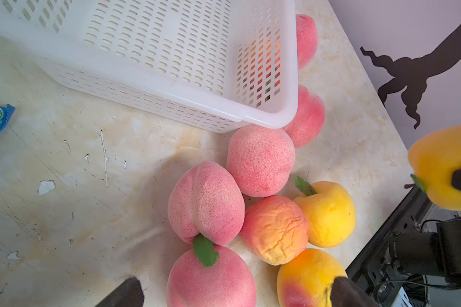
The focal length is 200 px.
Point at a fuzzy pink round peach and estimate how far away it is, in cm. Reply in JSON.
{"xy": [206, 201], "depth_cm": 17.3}
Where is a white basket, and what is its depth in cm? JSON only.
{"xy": [186, 59], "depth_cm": 28.0}
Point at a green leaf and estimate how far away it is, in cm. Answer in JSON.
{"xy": [206, 254], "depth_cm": 15.9}
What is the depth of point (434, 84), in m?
0.50
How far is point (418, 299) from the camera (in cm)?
36.5
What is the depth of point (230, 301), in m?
0.15
